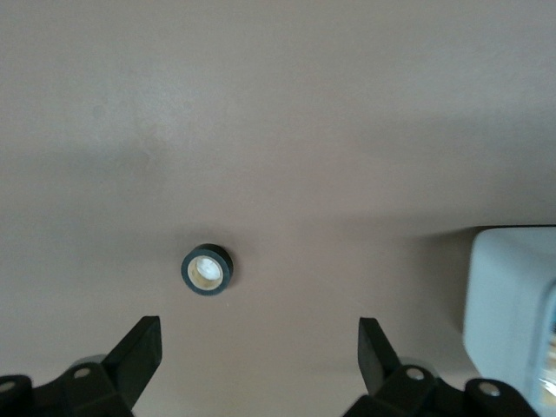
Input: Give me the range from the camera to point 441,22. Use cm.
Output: 28.9 centimetres
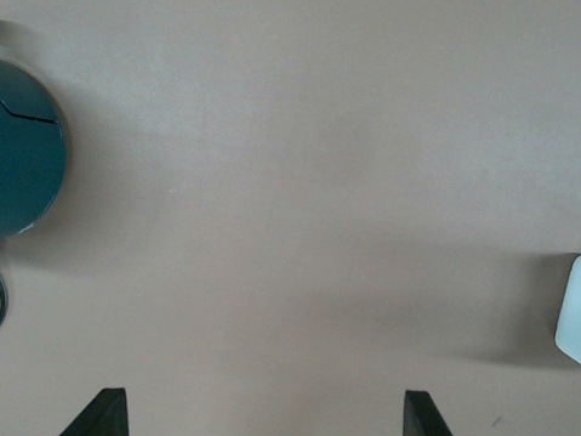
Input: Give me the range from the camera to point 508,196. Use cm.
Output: 63.5 centimetres
